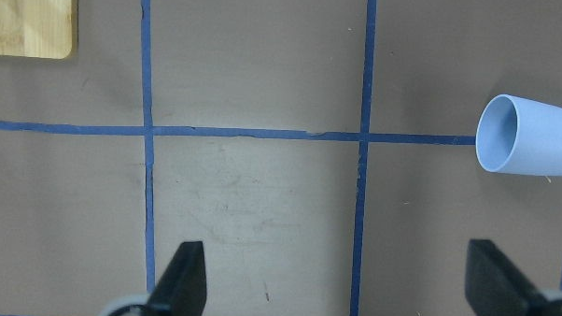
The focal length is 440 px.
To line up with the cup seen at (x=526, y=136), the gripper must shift right.
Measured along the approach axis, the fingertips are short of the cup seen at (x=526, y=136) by 25.1 centimeters.
